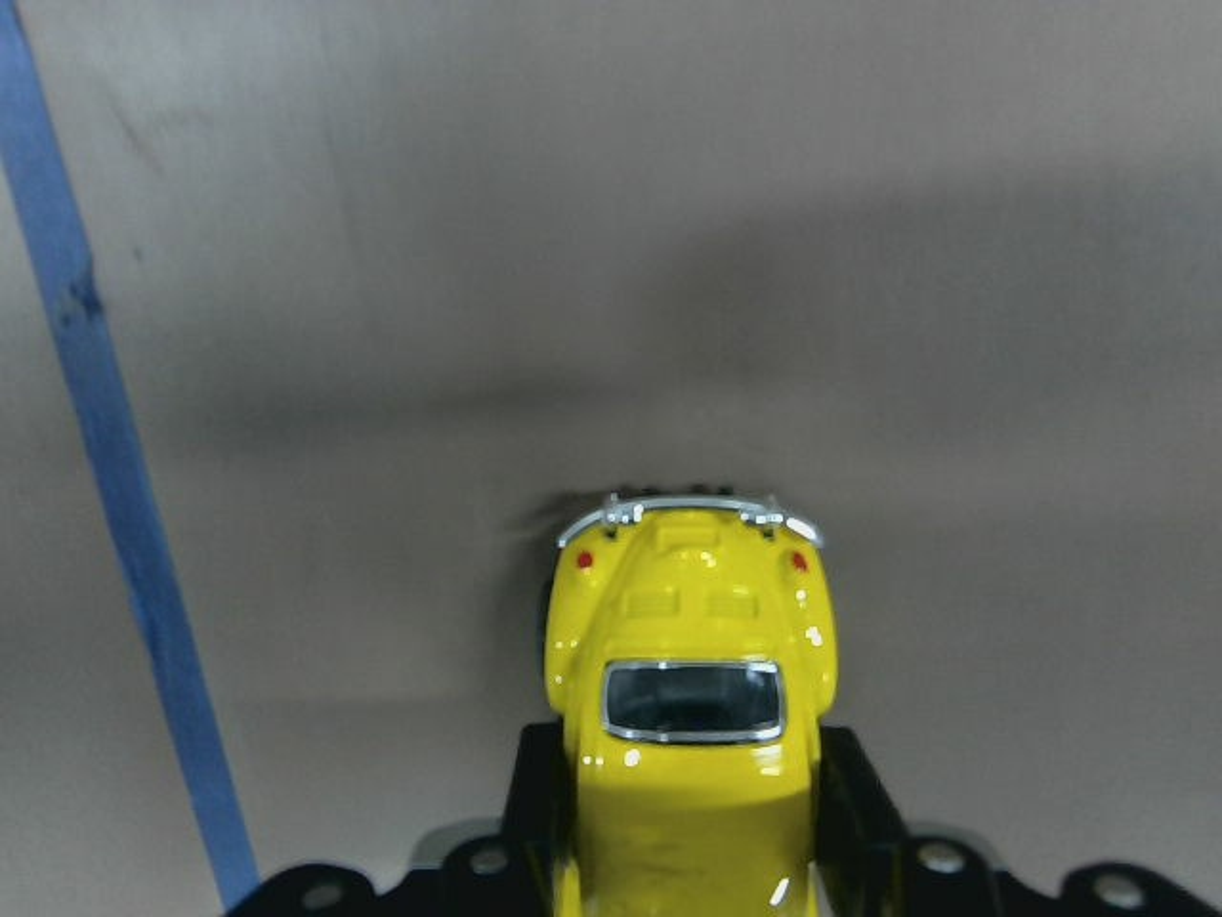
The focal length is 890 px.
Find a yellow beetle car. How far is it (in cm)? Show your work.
Location: (690, 650)
Edge pixels: (552, 705), (829, 705)
Size in pixels = 829 − 552 = 277 px
Real size ≈ 4.3 cm
Distance from the camera = focal length × real size / size in pixels = 890 × 4.3 / 277 = 13.8 cm
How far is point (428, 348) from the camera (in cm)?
14.4
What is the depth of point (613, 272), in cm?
13.7
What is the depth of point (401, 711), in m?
0.169
